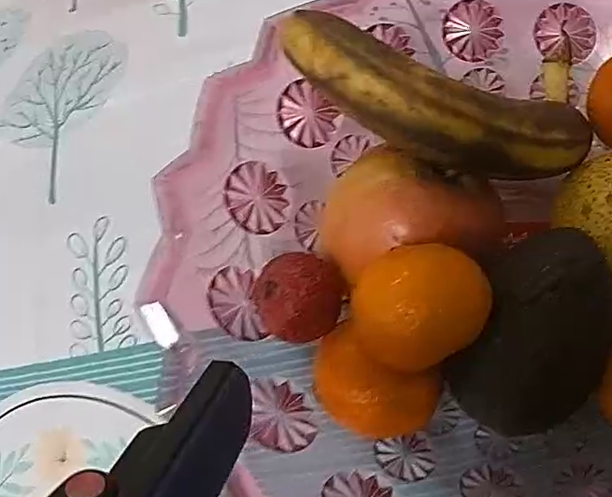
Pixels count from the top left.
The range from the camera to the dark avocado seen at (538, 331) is six inches.
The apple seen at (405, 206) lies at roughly seven inches from the camera.
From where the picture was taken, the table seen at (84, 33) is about fourteen inches away.
